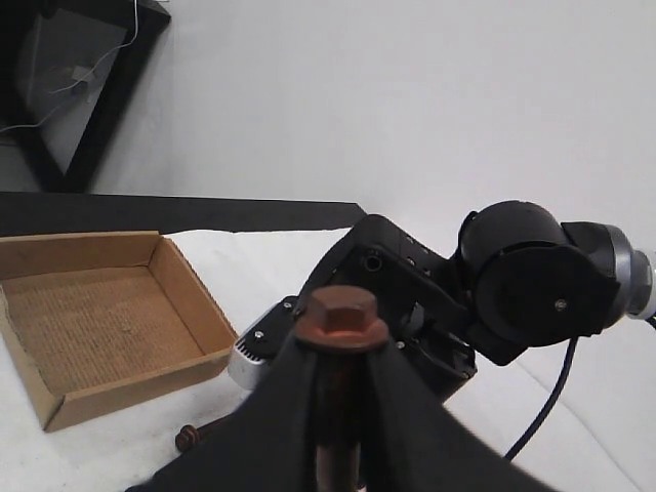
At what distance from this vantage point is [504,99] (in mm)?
790

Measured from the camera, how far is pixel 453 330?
28.9 cm

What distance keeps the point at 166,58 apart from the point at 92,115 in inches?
11.62

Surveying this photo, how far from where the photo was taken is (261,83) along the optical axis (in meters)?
1.100

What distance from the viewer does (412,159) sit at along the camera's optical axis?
898 millimetres

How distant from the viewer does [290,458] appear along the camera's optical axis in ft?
0.223

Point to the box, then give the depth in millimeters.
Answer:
(124,380), 362 millimeters

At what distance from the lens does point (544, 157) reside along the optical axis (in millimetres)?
762

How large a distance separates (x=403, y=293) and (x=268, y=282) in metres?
0.355

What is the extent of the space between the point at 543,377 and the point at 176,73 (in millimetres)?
1053

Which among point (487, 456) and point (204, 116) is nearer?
point (487, 456)

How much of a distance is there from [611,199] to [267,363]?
60.8 cm

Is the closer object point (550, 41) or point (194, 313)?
point (194, 313)

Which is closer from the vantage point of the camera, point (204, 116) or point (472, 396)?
point (472, 396)

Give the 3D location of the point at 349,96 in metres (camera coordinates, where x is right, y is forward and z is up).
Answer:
(0.038, 0.968, 0.243)

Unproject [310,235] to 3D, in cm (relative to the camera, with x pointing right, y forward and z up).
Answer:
(-2.9, 77.5, -1.7)

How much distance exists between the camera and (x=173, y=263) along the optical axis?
505mm

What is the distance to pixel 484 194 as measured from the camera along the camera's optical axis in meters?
0.826
